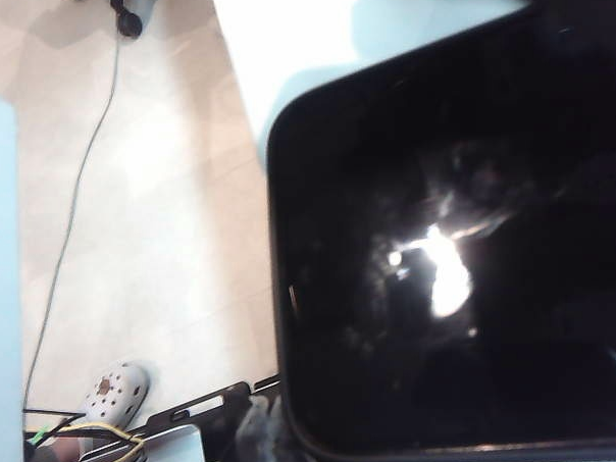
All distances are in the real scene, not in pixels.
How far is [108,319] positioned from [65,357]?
0.15m

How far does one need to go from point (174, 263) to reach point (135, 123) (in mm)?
436

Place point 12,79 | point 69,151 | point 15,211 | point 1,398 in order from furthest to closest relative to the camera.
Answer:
1. point 12,79
2. point 69,151
3. point 15,211
4. point 1,398

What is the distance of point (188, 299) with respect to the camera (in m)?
1.01

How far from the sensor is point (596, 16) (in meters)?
0.09

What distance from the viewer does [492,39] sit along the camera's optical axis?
10.1cm

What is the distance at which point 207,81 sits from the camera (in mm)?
1183

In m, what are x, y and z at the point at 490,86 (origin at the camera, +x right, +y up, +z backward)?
(0.038, 0.031, -0.098)

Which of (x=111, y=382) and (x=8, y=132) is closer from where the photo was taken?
(x=8, y=132)

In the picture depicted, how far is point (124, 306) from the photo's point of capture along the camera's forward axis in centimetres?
108.3

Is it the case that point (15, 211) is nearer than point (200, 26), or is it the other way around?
point (15, 211)

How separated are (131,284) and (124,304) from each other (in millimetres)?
48

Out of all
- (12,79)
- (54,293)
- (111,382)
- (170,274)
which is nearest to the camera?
(111,382)

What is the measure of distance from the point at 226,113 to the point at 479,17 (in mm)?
1074

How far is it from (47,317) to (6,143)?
1127 millimetres

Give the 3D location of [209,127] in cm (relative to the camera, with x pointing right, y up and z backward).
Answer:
(-24.0, 25.1, -113.2)

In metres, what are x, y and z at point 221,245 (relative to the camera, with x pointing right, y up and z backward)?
(-0.189, -0.031, -1.020)

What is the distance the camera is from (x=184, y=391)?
0.96m

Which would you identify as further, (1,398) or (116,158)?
(116,158)

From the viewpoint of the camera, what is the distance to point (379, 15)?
0.11 meters

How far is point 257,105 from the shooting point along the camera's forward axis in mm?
122

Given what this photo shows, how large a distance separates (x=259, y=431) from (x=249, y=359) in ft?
2.85

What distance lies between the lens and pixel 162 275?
1.06 meters
